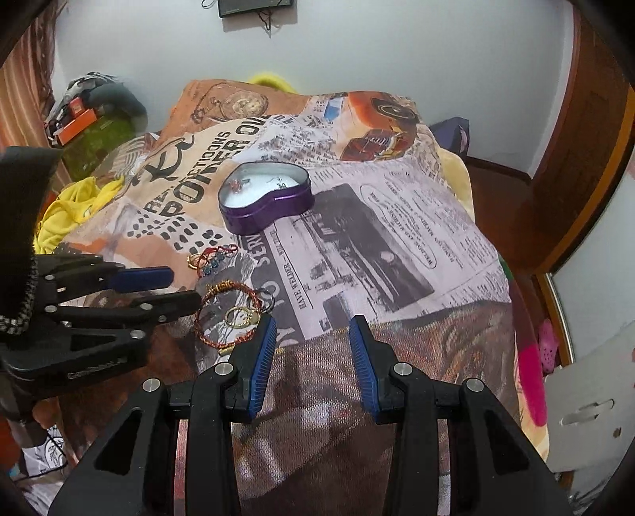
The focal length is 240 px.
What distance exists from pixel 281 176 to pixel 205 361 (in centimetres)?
20.7

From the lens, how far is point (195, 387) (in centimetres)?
6.7

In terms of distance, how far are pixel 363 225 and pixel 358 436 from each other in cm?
18.3

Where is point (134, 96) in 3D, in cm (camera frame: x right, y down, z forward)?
(-116.4, -110.1, 103.1)

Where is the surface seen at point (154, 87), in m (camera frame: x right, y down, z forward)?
(-1.018, -1.145, 1.060)

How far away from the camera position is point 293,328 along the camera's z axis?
0.17 m

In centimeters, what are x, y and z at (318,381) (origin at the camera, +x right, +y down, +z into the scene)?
(0.6, 7.4, 14.0)

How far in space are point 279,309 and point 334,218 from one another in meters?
0.11

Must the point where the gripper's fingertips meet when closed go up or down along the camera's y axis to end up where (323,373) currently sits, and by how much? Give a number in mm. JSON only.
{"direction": "down", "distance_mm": 34}

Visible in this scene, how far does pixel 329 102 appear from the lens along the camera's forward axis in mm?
658

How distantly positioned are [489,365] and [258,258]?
0.21 m

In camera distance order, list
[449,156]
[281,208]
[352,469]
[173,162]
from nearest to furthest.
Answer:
1. [352,469]
2. [281,208]
3. [173,162]
4. [449,156]

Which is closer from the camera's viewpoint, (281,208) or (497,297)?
(497,297)

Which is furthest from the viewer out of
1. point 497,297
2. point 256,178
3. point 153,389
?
point 256,178

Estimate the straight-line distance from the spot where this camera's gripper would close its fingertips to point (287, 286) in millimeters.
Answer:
67

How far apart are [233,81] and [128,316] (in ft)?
2.68

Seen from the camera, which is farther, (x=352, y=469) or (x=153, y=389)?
(x=352, y=469)

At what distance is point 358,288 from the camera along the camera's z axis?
0.18 m

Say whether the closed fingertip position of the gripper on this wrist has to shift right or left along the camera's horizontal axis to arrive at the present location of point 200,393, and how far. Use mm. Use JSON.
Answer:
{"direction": "left", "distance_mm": 35}

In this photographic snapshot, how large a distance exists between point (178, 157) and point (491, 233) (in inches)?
55.86

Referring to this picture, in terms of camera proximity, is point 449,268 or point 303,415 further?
point 449,268

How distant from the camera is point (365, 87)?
1.12 metres

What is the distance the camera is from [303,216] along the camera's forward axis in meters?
0.25

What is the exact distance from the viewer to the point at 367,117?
0.54 m

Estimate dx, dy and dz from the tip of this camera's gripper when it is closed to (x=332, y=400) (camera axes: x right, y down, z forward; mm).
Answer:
(13, 47, 1)

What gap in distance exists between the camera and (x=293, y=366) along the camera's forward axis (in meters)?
0.15

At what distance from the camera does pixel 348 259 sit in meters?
0.20
